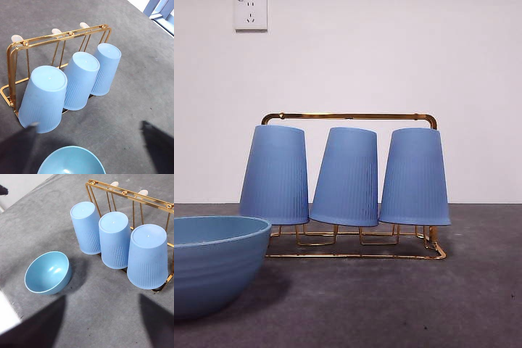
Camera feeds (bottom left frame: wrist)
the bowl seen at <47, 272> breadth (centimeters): 11.8
